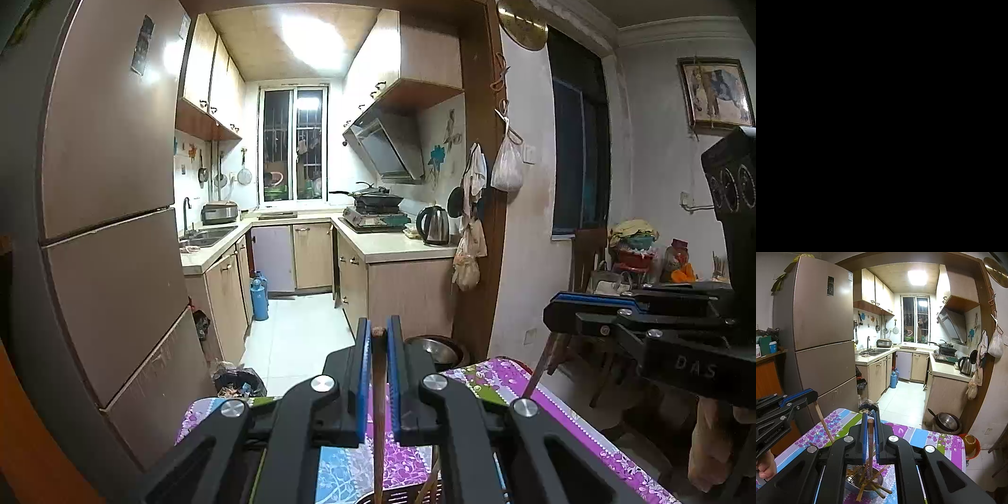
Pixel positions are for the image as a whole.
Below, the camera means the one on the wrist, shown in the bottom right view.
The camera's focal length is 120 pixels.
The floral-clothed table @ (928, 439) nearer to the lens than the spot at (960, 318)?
yes
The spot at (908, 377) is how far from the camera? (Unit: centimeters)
Estimated at 288.4 cm.
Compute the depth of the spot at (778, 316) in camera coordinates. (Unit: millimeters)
I'd estimate 578 mm.
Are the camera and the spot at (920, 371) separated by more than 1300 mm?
yes
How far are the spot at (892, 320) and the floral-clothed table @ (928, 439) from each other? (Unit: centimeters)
Just about 303.4 cm.
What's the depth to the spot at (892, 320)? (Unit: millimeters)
The camera is 2916 mm from the spot at (892, 320).
